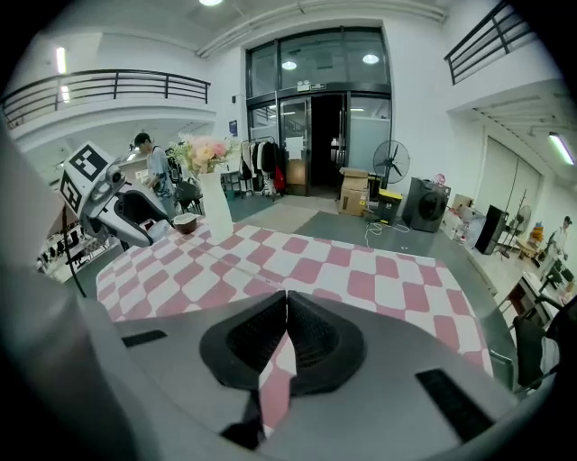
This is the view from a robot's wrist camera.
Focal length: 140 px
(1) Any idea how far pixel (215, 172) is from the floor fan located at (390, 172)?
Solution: About 2.91 m apart.
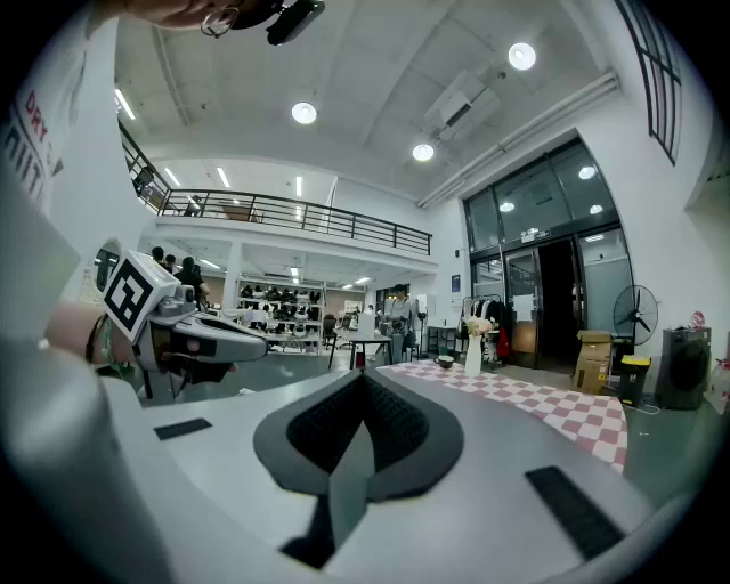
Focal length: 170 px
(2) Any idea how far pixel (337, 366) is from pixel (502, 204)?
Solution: About 5.32 m apart.
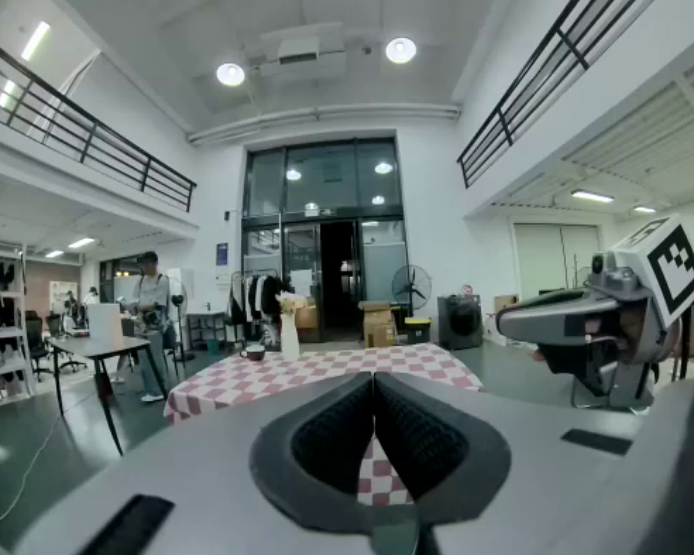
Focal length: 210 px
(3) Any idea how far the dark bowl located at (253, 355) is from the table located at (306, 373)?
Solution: About 0.36 m apart.
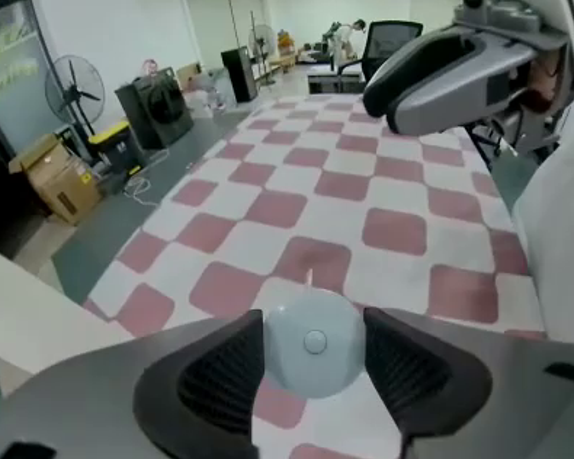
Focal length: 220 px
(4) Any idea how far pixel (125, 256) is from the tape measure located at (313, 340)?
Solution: About 0.35 m apart.
